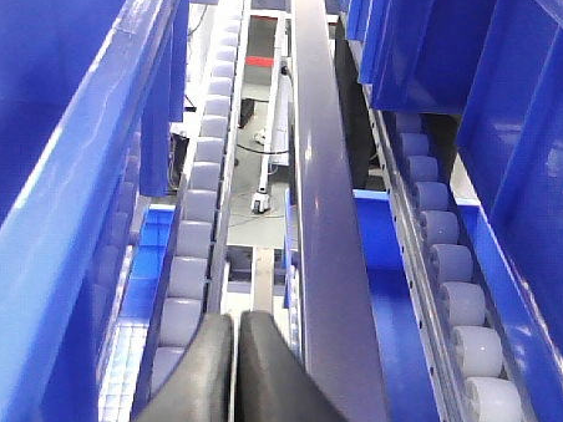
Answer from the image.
Q: Distance, the white roller track seen at x=202, y=212 to the blue bin wall seen at x=65, y=238? In centimetres, please.
A: 29.7
Q: Out of the blue bin wall seen at x=65, y=238 and the grey rail seen at x=319, y=201, which one is the farther away?
A: grey rail
Q: Now determine: the white roller track seen at x=202, y=212 or the spot at pixel x=339, y=275, which is farther from the camera?
A: white roller track seen at x=202, y=212
Q: If I'm looking through this camera, how far away is the spot at pixel x=23, y=174? In centimetres, please.
A: 42.0
